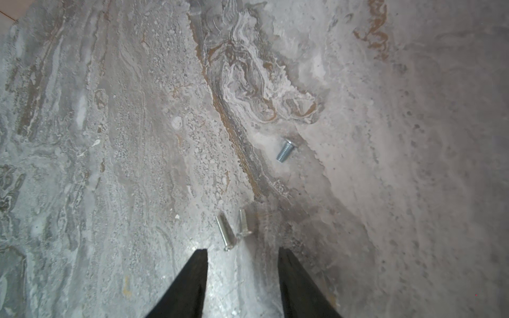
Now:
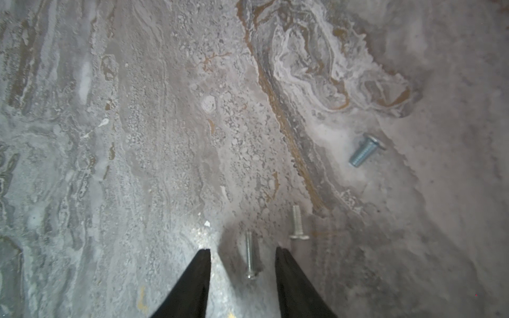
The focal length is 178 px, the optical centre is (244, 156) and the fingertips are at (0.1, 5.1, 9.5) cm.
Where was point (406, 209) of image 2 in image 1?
[318, 190]
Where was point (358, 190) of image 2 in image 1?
[285, 179]
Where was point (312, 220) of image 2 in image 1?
[254, 205]
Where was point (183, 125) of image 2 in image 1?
[158, 140]
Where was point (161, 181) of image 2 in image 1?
[142, 186]
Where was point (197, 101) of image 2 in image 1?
[168, 121]
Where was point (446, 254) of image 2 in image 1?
[347, 221]
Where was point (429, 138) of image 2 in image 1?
[330, 137]
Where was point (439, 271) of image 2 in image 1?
[342, 234]
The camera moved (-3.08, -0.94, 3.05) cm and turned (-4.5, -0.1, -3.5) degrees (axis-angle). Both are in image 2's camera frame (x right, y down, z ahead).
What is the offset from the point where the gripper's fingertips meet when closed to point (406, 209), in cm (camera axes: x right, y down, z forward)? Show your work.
Match in image 1: (318, 190)
Lens distortion: small
Corrected for the turn = (318, 190) rotated by (4.5, 0.1, 3.5) degrees = (316, 180)
Disparity in x = 316 − 406 = -90 px
Pixels from centre = 316 − 244 = 72 px
Depth = (focal length × move right − pixels from centre × move ahead) / disparity = (178 × (-3.08) − 72 × 3.05) / (-90) = (-548.24 − 219.6) / (-90) = -767.84 / (-90) = 8.5 cm
Right of the camera = (x − centre x) × depth / focal length = (406 − 244) × 8.5 / 178 = 7.7 cm
Down from the camera = (y − centre y) × depth / focal length = (209 − 156) × 8.5 / 178 = 2.5 cm
Offset = (right, down, depth) − fingertips = (7.7, 2.5, 8.5) − (0.1, 5.1, 9.5) = (7.6, -2.6, -1.0) cm
If I closed now, would that point be between the fingertips? no
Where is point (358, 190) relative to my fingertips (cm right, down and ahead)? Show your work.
Match in image 1: (285, 179)
Lens distortion: small
Corrected for the turn = (285, 179) rotated by (4.5, 0.1, 3.5) degrees = (284, 167)
Disparity in x = 284 − 358 = -74 px
Pixels from centre = 284 − 244 = 40 px
Depth = (focal length × move right − pixels from centre × move ahead) / disparity = (178 × (-3.08) − 40 × 3.05) / (-74) = (-548.24 − 122) / (-74) = -670.24 / (-74) = 9.1 cm
Right of the camera = (x − centre x) × depth / focal length = (358 − 244) × 9.1 / 178 = 5.8 cm
Down from the camera = (y − centre y) × depth / focal length = (190 − 156) × 9.1 / 178 = 1.7 cm
Offset = (right, down, depth) − fingertips = (5.8, 1.7, 9.1) − (0.1, 5.1, 9.5) = (5.7, -3.4, -0.4) cm
If I closed now, would that point be between the fingertips? no
